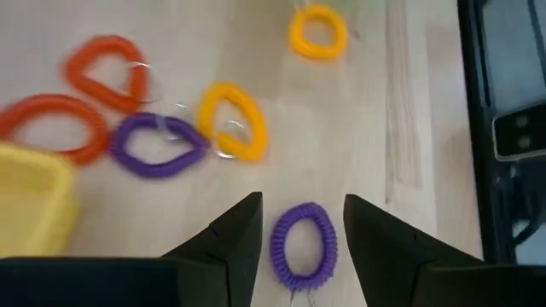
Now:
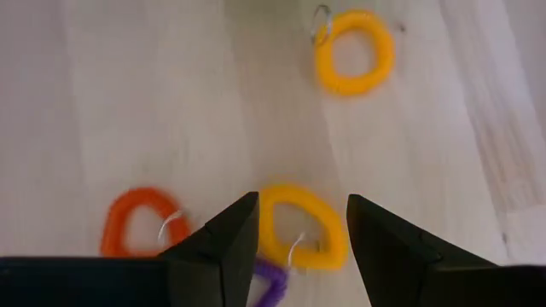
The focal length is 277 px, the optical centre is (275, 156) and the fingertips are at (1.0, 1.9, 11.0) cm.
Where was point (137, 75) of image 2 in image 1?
out of view
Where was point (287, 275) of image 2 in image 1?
[208, 145]
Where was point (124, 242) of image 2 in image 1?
[86, 74]
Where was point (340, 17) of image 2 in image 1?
[316, 4]
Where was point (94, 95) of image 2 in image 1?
out of view
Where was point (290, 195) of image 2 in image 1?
[235, 93]
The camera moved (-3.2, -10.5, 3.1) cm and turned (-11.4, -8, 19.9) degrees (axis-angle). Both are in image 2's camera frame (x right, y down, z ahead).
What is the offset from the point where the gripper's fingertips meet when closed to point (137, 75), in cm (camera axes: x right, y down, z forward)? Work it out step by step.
In image 1: out of view, so can't triangulate
Depth ~ 18.6 cm
Right of the camera = (x - centre x) * depth / focal length = (137 - 275) * 18.6 / 277 = -9.3 cm
Down from the camera = (y - centre y) * depth / focal length = (75 - 156) * 18.6 / 277 = -5.4 cm
Offset = (right, down, depth) - fingertips = (-9.3, -5.4, 18.6) - (1.0, 1.9, 11.0) = (-10.3, -7.3, 7.6) cm
Between the fingers? no
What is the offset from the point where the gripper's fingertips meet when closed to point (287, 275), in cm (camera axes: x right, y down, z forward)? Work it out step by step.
In image 1: (208, 145)
Lens distortion: small
Corrected for the turn = (208, 145) rotated by (11.4, 8, -19.9) degrees = (237, 108)
Disparity in y = 108 - 275 = -167 px
Pixels from centre = 108 - 156 = -48 px
Depth = (focal length * move down - pixels from centre * move ahead) / disparity = (277 * (-10.5) - (-48) * 3.1) / (-167) = (-2908.5 - (-148.8)) / (-167) = -2759.7 / (-167) = 16.5 cm
Right of the camera = (x - centre x) * depth / focal length = (287 - 275) * 16.5 / 277 = 0.7 cm
Down from the camera = (y - centre y) * depth / focal length = (275 - 156) * 16.5 / 277 = 7.1 cm
Offset = (right, down, depth) - fingertips = (0.7, 7.1, 16.5) - (1.0, 1.9, 11.0) = (-0.3, 5.2, 5.5) cm
Between the fingers? no
